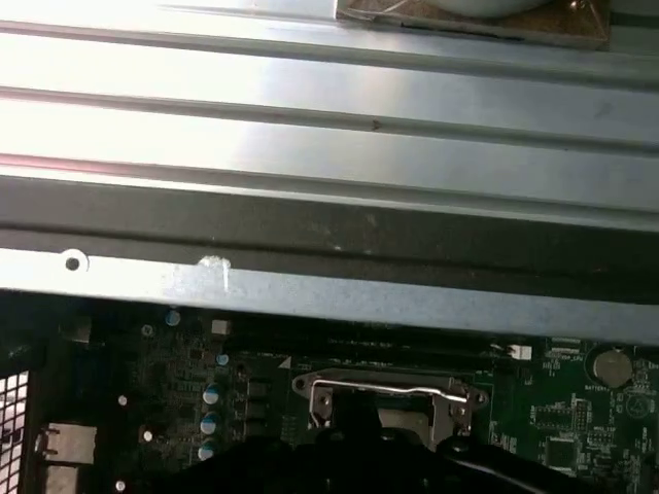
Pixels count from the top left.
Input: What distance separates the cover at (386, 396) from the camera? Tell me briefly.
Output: Estimated at 209 millimetres.
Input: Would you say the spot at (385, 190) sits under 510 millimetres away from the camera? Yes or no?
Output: yes
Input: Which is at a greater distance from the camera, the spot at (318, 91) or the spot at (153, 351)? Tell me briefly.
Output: The spot at (318, 91) lies farther out.
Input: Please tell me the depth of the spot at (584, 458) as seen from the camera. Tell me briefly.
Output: Depth: 214 millimetres.
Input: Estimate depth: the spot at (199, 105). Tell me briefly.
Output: About 250 millimetres from the camera.
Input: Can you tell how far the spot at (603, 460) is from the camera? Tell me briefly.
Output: The camera is 214 millimetres from the spot at (603, 460).
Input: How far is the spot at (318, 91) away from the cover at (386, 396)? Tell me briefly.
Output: roughly 181 millimetres
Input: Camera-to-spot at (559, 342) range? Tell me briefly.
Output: Close to 216 millimetres.
